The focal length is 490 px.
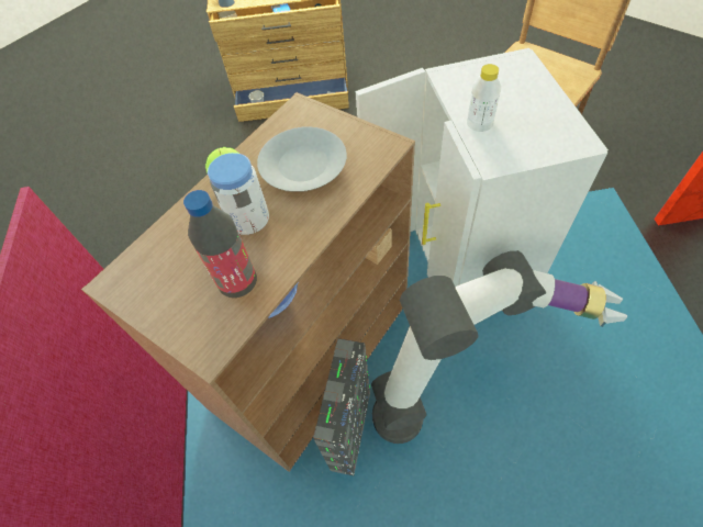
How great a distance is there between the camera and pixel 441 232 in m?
1.133

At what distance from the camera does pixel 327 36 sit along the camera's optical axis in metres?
2.653

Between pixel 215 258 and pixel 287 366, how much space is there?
0.392m

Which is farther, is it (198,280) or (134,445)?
(134,445)

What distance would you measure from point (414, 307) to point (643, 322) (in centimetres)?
83.6

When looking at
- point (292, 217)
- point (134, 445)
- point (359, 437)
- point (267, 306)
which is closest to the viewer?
point (267, 306)

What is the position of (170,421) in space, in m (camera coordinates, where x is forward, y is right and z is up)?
(1.801, -0.666, -0.581)

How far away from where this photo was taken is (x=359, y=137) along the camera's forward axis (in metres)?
0.859

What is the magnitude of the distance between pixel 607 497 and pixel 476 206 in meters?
0.700

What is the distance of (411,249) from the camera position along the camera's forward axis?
1433 mm

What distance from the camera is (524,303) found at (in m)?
0.978

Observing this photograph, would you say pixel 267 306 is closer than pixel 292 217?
Yes

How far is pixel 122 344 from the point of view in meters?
1.520

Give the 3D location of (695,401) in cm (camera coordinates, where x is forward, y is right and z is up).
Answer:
(114.3, 80.6, -32.3)

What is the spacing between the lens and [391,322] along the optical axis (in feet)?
4.269

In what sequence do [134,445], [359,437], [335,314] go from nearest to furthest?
[335,314], [359,437], [134,445]

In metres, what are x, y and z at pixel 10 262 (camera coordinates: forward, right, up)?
(1.062, -0.742, 0.001)

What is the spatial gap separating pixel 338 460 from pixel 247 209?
569 millimetres

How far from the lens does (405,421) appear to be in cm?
101.8

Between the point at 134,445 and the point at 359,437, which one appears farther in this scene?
the point at 134,445

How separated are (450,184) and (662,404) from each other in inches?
29.12

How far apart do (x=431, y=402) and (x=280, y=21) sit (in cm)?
211.4

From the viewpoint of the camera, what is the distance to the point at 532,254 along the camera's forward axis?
109.2 centimetres
